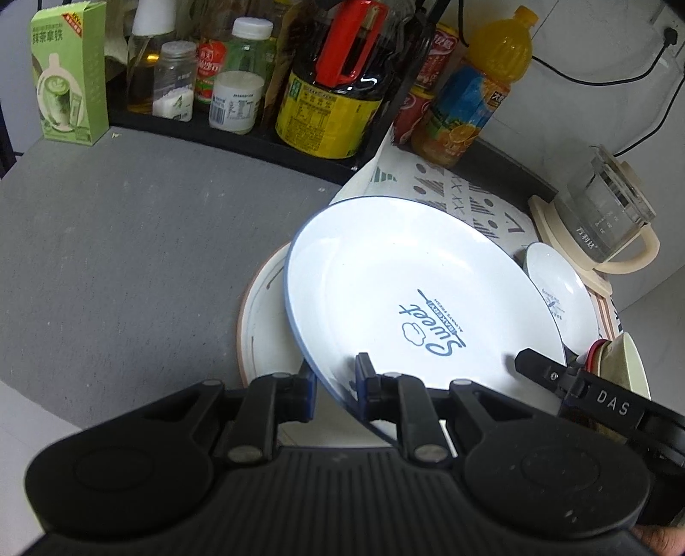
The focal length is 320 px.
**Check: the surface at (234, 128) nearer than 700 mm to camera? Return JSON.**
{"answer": true}

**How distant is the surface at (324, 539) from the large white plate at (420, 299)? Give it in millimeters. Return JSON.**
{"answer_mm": 191}

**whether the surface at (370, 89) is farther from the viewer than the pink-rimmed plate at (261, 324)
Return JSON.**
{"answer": true}

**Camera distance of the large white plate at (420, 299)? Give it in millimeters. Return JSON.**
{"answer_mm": 218}

